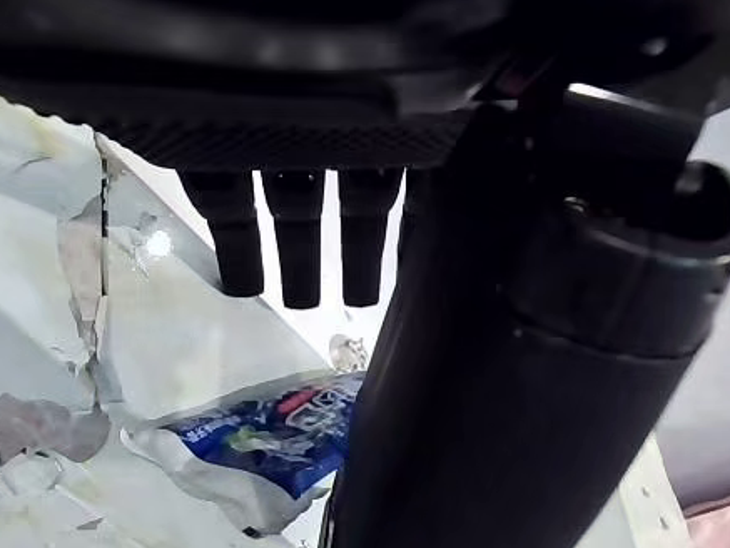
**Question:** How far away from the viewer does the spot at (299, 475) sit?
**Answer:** It's roughly 12.2 cm from the lens.

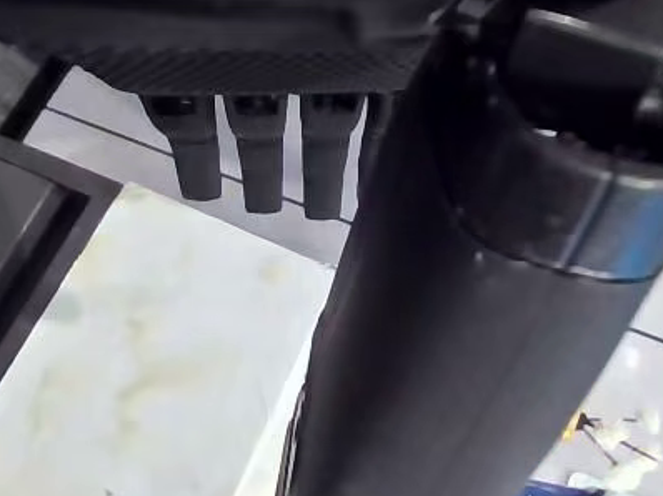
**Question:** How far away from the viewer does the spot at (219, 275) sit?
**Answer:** It's roughly 28.9 cm from the lens.

